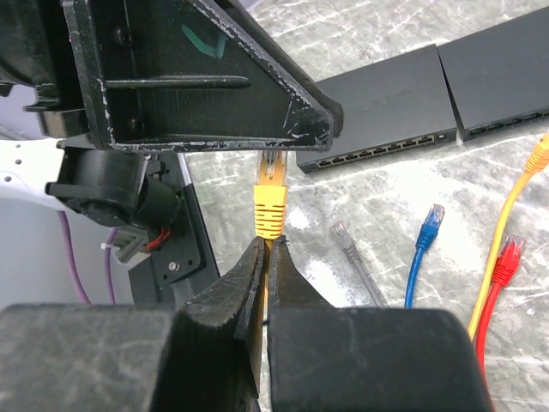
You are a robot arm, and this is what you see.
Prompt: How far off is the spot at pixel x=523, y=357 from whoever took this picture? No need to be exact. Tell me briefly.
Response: Around 26 cm.

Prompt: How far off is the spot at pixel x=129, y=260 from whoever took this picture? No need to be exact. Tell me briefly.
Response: Around 45 cm.

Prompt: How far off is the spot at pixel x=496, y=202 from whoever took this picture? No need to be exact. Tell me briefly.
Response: Around 30 cm.

